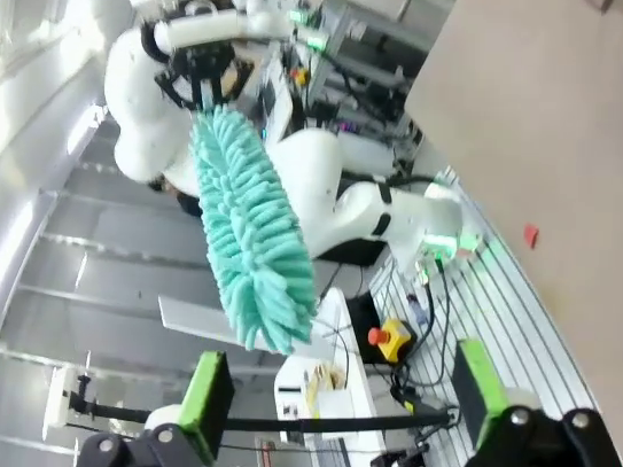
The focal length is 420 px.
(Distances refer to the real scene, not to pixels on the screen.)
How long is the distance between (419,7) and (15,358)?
3674 mm

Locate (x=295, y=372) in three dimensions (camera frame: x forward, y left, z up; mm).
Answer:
(1279, 53, -448)

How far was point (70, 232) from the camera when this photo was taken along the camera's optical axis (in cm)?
321.7

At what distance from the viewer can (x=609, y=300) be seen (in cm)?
37.7

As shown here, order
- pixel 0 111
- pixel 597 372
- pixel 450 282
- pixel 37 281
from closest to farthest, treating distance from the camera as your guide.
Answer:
1. pixel 597 372
2. pixel 450 282
3. pixel 0 111
4. pixel 37 281

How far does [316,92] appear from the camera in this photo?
208.0 cm

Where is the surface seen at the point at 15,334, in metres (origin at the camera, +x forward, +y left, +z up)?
(2.318, 2.096, -0.703)

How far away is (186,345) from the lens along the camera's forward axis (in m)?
2.980

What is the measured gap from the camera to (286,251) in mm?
290

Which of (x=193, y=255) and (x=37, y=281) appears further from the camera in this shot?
(x=193, y=255)

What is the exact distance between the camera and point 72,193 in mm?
3549

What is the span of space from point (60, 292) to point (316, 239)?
2815mm

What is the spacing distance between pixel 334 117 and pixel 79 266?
237.7cm

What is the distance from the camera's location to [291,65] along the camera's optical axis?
2313mm

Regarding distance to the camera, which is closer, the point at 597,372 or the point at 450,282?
the point at 597,372

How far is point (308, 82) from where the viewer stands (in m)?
2.089

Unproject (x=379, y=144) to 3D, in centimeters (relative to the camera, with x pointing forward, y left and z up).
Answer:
(230.9, -38.8, 51.5)

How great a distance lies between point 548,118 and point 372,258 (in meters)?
2.032

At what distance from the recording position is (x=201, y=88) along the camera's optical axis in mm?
487

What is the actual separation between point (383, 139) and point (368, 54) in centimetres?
58.7

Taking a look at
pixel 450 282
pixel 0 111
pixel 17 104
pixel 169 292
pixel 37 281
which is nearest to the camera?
pixel 450 282

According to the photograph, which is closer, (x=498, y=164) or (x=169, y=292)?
(x=498, y=164)
